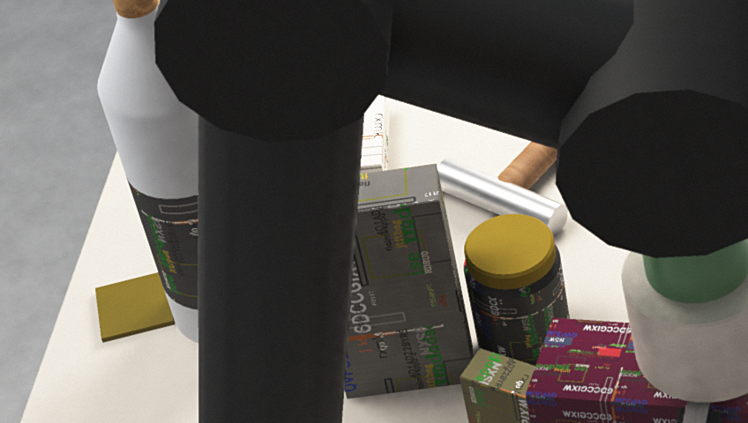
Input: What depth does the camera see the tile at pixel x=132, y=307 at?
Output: 1.64 metres
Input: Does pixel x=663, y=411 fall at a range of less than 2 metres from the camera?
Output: yes
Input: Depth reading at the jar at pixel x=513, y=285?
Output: 1.47 metres
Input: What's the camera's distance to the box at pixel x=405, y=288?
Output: 1.47 metres
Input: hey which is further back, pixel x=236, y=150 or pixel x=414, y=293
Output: pixel x=414, y=293
